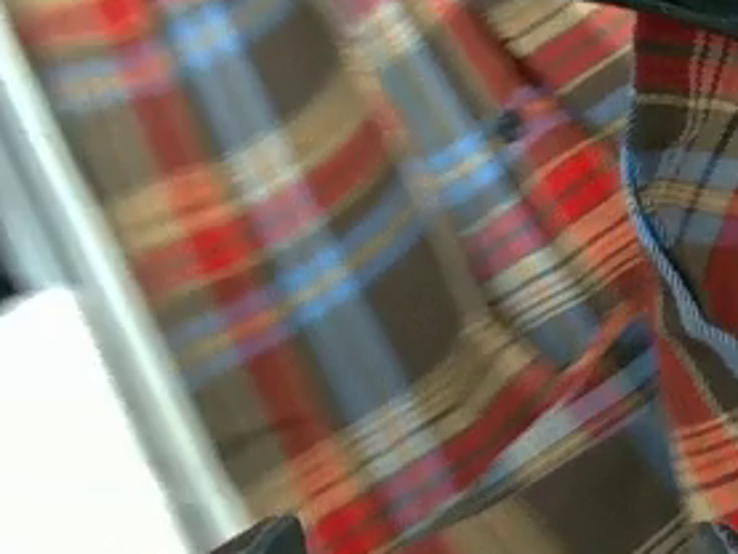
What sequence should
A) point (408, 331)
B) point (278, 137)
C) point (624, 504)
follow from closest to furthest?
point (624, 504) < point (408, 331) < point (278, 137)

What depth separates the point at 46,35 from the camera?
0.452 m

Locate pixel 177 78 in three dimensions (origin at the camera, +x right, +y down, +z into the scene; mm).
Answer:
(-72, -75, 430)

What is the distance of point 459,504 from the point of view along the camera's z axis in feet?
1.081

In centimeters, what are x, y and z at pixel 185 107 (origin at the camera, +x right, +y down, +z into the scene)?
(-6.8, -6.3, 42.4)

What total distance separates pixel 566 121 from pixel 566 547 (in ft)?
0.489

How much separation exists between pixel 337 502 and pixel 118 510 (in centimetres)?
8.9

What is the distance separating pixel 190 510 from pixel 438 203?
0.456 feet

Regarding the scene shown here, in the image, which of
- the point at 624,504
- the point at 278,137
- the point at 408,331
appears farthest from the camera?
the point at 278,137

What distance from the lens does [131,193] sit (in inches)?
16.12

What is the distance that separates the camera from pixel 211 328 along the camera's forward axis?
380mm

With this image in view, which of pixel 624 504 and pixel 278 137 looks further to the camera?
pixel 278 137

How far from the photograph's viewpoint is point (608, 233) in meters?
0.351

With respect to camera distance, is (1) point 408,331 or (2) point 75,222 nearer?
(1) point 408,331

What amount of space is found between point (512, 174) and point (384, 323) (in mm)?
69

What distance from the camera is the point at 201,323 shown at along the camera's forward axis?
382mm

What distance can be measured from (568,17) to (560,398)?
14.0 centimetres

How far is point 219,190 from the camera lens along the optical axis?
0.404 meters

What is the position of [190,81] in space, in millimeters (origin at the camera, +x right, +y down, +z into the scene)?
(-66, -74, 428)

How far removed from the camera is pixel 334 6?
1.375 ft

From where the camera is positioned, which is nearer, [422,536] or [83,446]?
[422,536]

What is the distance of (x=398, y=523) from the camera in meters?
0.336

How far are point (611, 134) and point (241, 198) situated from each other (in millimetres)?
137
